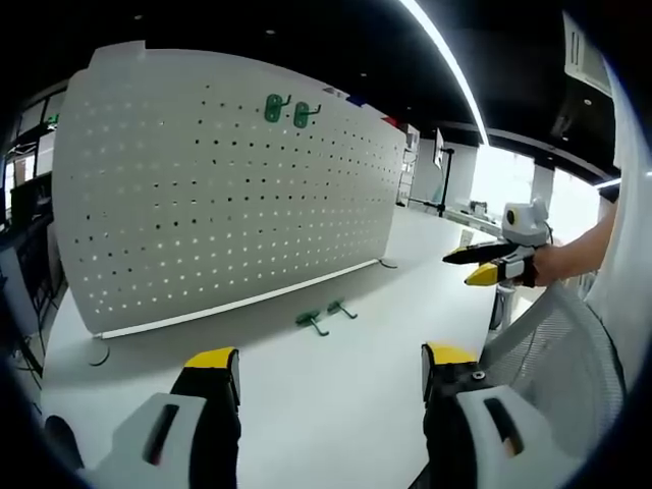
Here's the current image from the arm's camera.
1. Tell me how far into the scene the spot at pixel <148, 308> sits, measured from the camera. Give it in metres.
0.220
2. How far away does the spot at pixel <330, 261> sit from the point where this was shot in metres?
0.467
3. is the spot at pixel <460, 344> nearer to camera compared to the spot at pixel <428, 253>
Yes
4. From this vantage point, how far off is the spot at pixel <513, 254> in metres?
0.228
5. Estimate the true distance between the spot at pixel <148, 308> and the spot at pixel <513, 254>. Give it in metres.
0.536
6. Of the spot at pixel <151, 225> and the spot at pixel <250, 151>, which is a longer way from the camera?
spot at pixel <250, 151>
